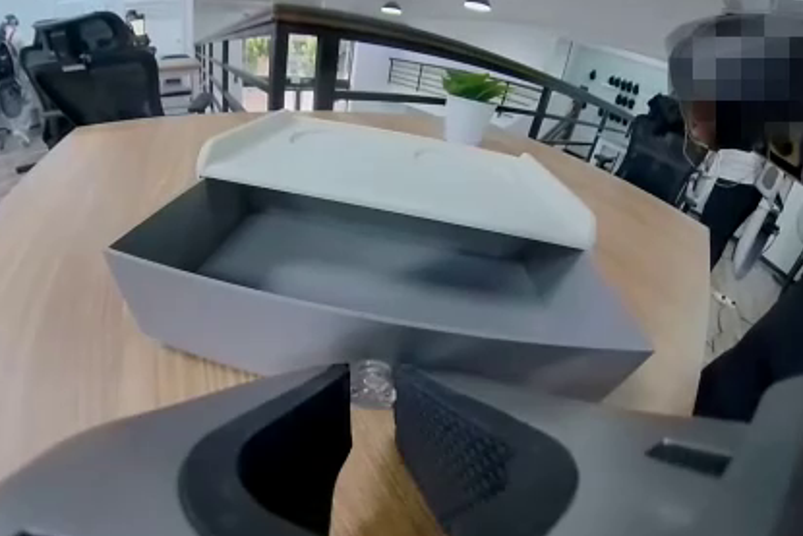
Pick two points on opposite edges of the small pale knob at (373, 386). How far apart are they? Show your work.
Actual span ~ 1.7 cm
Edge pixels: (373, 360), (373, 409)
Span in the image = 409 - 360 = 49 px
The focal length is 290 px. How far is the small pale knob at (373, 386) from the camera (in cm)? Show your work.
Depth = focal length * actual span / span in the image = 290 * 1.7 / 49 = 10.1 cm
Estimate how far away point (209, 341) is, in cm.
11.8
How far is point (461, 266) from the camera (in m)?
0.215
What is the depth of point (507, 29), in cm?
540.3
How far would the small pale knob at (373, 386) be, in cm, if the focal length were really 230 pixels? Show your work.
Depth = focal length * actual span / span in the image = 230 * 1.7 / 49 = 8.0 cm
